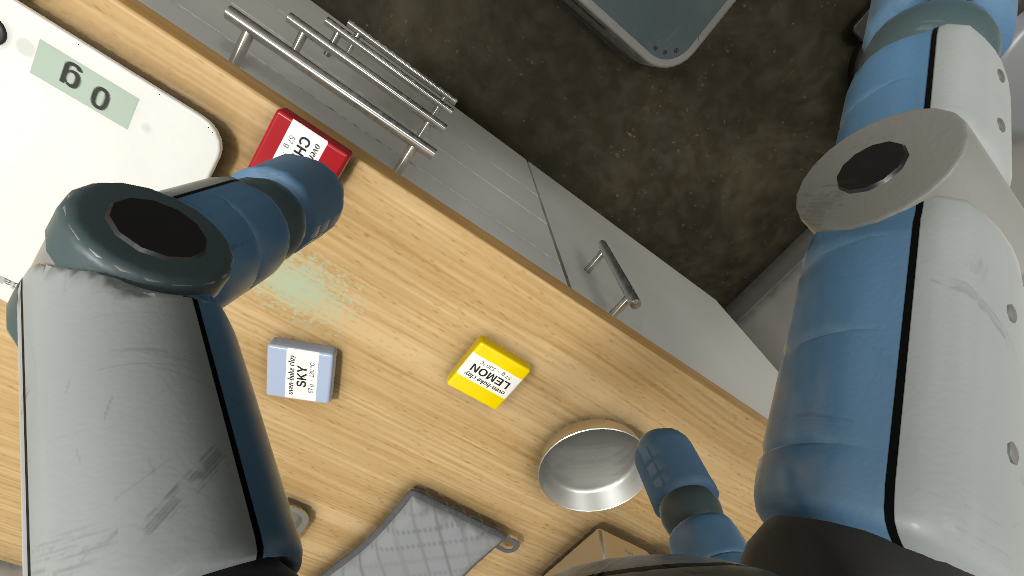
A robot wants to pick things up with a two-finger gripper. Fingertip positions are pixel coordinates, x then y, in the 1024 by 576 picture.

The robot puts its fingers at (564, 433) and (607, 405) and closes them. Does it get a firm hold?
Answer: No

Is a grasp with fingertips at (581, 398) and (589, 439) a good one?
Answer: Yes

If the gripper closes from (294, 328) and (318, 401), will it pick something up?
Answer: Yes

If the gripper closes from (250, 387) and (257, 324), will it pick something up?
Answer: No

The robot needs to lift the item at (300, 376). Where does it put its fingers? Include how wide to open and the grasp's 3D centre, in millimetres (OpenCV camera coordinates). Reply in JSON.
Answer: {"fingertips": [[259, 360], [347, 374]], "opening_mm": 77, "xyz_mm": [-185, 71, 446]}

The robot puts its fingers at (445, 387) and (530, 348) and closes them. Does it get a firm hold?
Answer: Yes

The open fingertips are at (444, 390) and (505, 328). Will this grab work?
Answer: Yes

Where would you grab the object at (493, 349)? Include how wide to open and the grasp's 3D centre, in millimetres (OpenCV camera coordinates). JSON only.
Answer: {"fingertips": [[453, 349], [521, 388]], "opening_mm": 77, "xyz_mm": [-22, 74, 457]}

